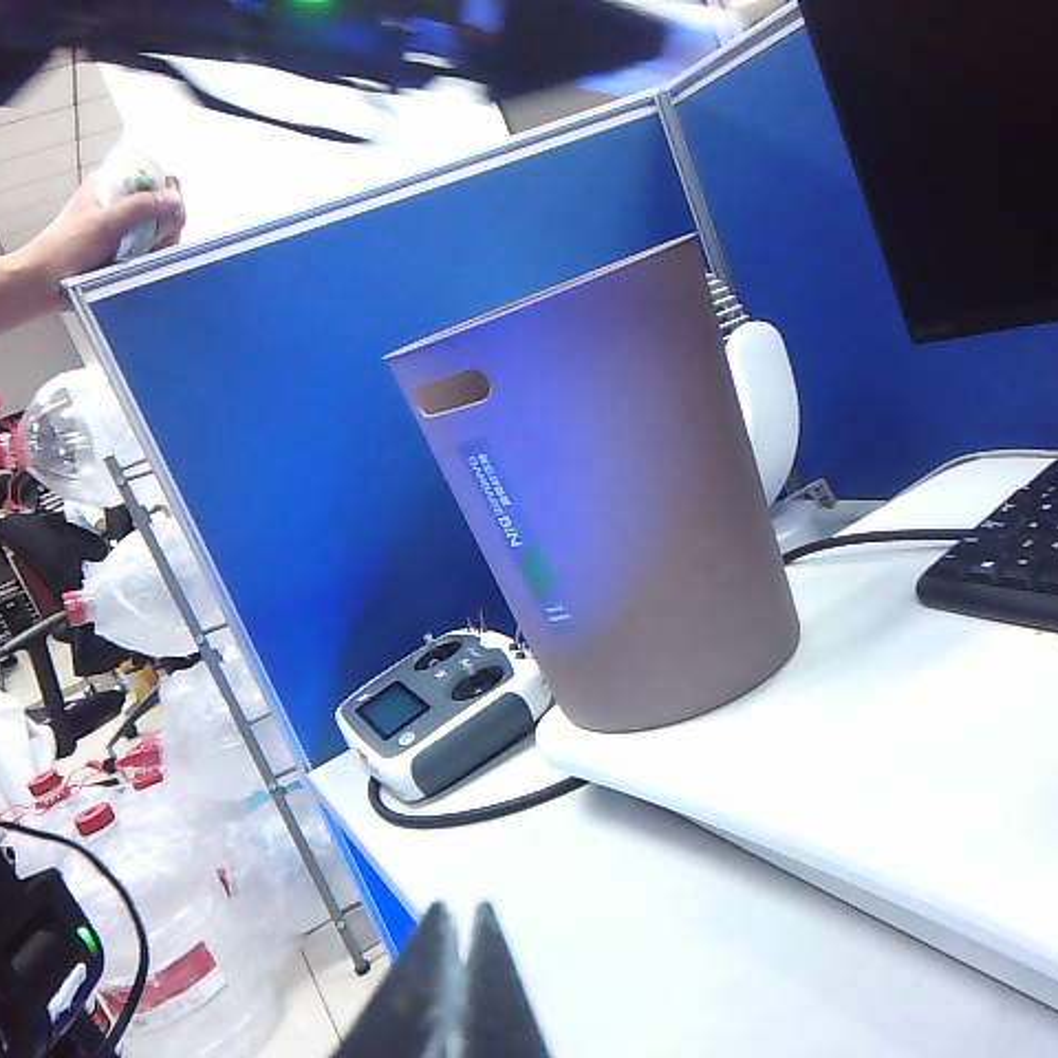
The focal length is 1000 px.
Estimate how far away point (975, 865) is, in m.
0.387
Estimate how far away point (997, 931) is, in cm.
35.5
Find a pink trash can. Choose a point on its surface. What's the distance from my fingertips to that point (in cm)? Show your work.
Where the fingertips would meet: pixel (459, 916), depth ~ 9.6 cm
Pink trash can: pixel (596, 497), depth ~ 53.9 cm
Ahead = object depth - fingertip depth = 53.9 - 9.6 = 44.3 cm
Right of the fingertips ~ 3.2 cm
Down from the fingertips ~ -5.3 cm
Distance = sqrt(ahead**2 + right**2 + down**2) = sqrt(44.3**2 + 3.2**2 + (-5.3)**2) = 44.7 cm
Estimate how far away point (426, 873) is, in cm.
63.7
